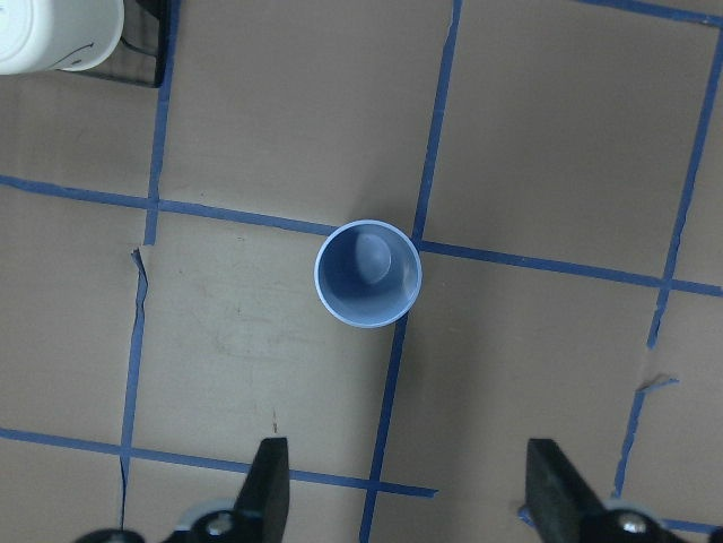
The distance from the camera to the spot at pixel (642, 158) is 478 millimeters.
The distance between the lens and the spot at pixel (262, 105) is 464 millimeters.
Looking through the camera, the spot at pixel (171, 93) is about 461 millimeters away.
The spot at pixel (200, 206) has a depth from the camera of 475 millimeters.
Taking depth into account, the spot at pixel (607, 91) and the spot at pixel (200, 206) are 382 millimeters apart.
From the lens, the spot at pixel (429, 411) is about 506 millimeters away.
